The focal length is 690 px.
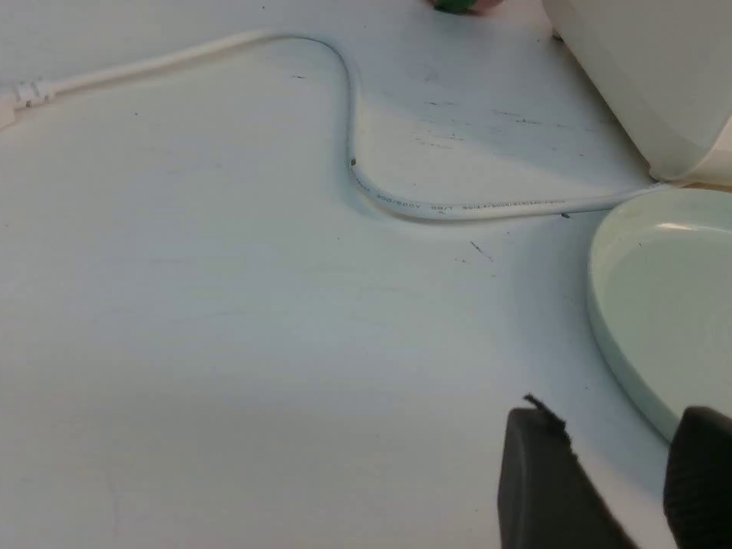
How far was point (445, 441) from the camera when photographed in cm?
23.2

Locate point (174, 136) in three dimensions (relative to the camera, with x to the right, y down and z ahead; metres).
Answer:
(-0.088, -0.063, 0.316)

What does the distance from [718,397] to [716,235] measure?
11.1 centimetres

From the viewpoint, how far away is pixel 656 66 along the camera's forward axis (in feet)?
1.212

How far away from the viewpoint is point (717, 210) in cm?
34.8

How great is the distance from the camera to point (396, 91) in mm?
394

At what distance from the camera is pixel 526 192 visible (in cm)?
35.1

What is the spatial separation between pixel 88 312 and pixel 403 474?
0.393ft

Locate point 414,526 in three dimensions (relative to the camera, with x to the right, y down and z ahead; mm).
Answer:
(15, 76, 207)

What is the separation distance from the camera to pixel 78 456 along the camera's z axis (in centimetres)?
19.8

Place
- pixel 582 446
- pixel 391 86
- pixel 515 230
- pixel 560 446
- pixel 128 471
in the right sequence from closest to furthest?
pixel 560 446
pixel 128 471
pixel 582 446
pixel 515 230
pixel 391 86

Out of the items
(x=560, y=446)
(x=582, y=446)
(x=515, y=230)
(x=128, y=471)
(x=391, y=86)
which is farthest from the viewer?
(x=391, y=86)

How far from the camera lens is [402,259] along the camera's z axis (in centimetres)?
29.3

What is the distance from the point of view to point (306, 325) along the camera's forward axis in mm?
254

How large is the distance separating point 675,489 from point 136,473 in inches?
5.77

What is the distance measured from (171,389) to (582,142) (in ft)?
0.924

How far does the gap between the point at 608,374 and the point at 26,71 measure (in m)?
0.294

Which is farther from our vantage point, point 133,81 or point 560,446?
point 133,81

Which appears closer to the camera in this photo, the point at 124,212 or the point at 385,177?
the point at 124,212

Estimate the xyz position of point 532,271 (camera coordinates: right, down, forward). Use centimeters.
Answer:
(7.4, -0.1, 30.8)

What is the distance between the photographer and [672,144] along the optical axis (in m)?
0.357

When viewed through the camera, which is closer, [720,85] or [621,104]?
[720,85]

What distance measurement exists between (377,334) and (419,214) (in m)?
0.076
